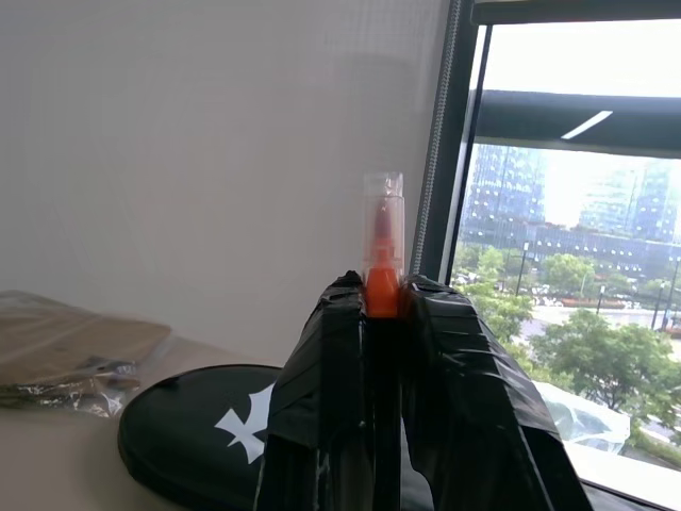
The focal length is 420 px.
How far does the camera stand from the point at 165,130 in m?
0.782

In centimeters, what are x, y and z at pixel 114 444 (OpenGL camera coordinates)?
(-17.9, -15.3, -33.6)

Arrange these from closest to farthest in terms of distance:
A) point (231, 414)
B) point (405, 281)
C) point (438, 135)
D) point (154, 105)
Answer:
1. point (405, 281)
2. point (231, 414)
3. point (438, 135)
4. point (154, 105)

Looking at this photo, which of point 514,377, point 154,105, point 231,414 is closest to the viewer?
point 514,377

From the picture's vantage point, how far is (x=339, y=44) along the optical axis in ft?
1.985

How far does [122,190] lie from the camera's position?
31.29 inches

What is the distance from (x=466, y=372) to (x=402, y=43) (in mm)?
613

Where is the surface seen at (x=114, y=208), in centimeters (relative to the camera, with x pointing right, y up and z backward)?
(-42.4, 9.1, -79.9)

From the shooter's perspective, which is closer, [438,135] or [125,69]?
[438,135]

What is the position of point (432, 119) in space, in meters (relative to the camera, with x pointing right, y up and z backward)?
(0.132, 0.185, -0.568)

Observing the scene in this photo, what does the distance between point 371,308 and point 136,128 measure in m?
0.844

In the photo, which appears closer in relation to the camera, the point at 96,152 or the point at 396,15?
the point at 396,15

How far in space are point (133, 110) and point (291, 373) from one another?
2.870ft

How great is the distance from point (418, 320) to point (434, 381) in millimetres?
14

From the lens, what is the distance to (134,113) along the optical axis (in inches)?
31.26

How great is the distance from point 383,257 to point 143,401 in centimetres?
33.3

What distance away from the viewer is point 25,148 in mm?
825

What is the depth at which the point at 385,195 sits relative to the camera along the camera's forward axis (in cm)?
9.4

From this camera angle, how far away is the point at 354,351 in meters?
0.063

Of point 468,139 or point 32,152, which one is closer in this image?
point 468,139

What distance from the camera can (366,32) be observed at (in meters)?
0.588

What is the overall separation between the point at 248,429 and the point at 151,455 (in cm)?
6.9

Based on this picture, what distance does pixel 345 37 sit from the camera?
60.0 centimetres
